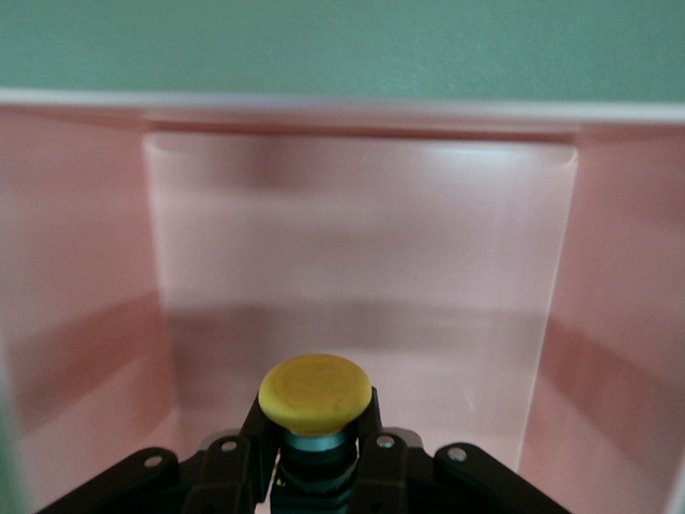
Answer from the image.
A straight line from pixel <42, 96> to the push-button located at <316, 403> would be 13.2 centimeters long.
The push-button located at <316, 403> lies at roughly 14.1 centimeters from the camera.
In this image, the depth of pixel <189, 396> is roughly 26.3 centimeters.
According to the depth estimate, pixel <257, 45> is 19.9 centimeters from the camera.
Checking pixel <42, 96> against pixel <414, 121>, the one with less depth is pixel <42, 96>.
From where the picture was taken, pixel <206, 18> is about 19.8 centimeters away.
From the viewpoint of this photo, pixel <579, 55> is 18.9 centimeters away.
